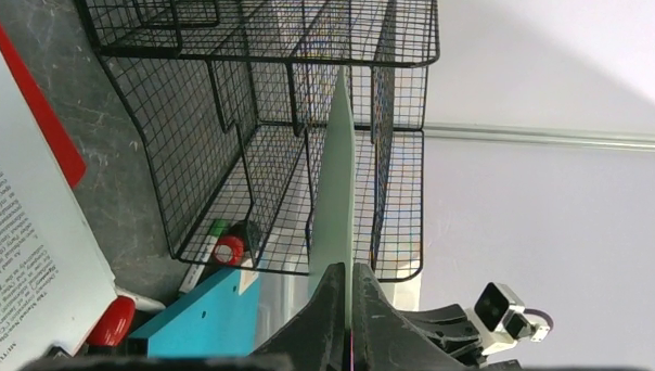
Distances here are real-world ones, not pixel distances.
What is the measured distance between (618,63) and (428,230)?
47.4 centimetres

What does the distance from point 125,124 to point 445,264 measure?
0.735 m

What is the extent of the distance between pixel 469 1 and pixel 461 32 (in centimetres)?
6.8

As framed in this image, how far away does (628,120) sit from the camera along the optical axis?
3.130 feet

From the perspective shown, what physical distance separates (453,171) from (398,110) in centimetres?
18.6

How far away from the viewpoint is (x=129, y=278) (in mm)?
418

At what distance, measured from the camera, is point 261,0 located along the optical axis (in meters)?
0.708

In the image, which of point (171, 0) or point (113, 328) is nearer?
point (113, 328)

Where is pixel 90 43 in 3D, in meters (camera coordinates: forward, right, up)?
(0.357, -0.172, 0.103)

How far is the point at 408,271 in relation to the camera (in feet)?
2.215

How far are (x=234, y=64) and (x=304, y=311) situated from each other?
1.857 feet

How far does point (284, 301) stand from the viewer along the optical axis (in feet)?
2.289

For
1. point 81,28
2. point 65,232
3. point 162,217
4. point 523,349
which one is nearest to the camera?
point 65,232

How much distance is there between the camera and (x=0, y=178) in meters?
0.234

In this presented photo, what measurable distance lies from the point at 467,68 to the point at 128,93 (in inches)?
25.98

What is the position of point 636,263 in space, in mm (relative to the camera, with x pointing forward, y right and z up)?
(906, 630, -158)

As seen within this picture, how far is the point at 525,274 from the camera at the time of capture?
0.932 metres

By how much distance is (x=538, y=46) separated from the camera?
2.643 feet

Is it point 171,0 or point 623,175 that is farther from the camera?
point 623,175

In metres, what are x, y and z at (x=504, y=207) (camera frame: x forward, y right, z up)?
(0.994, 0.386, -0.048)

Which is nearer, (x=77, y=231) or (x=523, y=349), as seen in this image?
(x=77, y=231)

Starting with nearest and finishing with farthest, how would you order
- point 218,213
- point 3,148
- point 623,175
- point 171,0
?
point 3,148
point 171,0
point 218,213
point 623,175

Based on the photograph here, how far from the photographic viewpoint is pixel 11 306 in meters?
0.254
